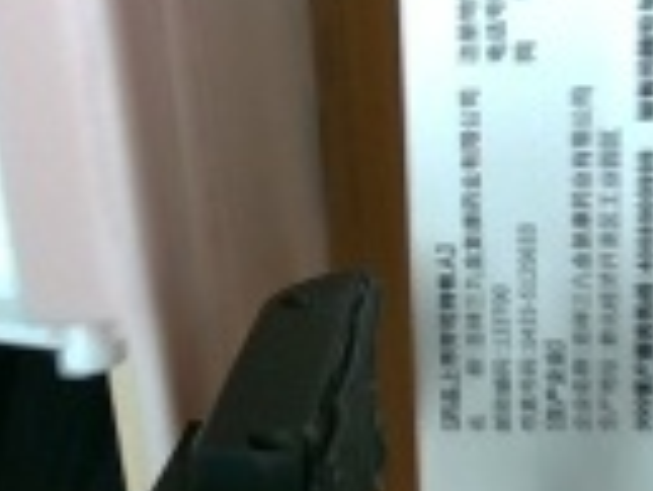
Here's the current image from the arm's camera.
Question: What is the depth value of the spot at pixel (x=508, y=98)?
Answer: 4.2 inches

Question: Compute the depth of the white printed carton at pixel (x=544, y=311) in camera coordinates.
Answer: 4.4 inches

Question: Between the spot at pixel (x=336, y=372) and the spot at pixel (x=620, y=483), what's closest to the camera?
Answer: The spot at pixel (x=336, y=372)

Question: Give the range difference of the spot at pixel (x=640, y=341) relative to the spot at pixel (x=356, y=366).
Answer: 0.8 inches

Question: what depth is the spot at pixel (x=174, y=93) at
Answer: 3.8 inches

